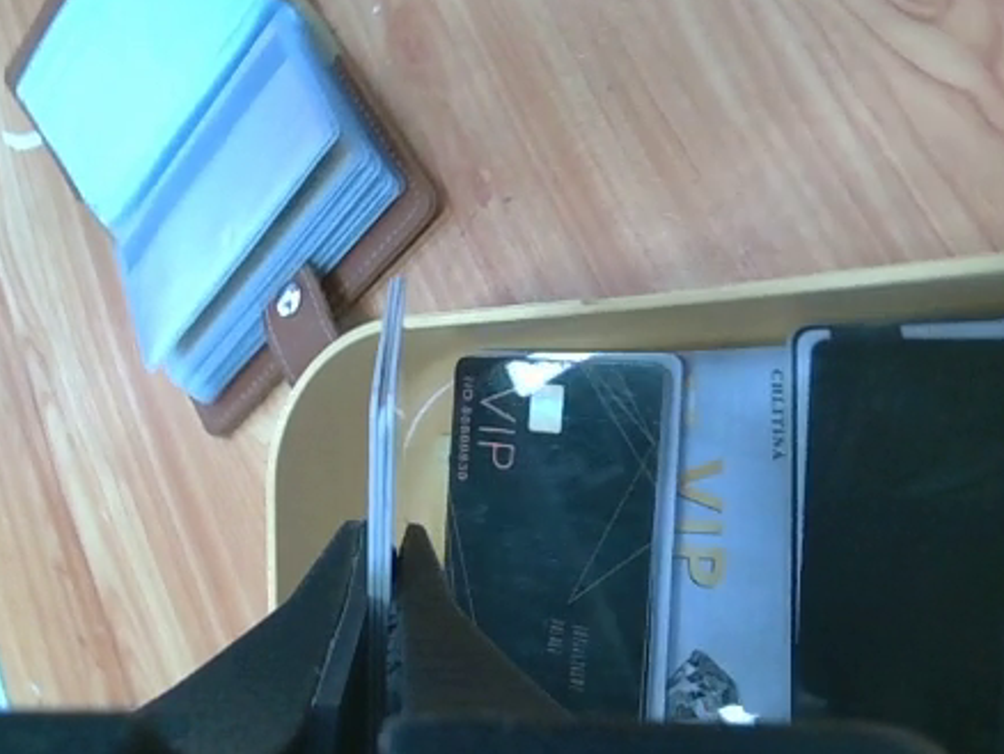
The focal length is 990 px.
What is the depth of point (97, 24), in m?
0.307
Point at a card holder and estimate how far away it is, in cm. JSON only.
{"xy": [342, 285], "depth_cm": 26.8}
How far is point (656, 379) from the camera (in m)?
0.208
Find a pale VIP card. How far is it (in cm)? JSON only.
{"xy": [727, 663], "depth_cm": 20.3}
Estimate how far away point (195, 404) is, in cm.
30.2
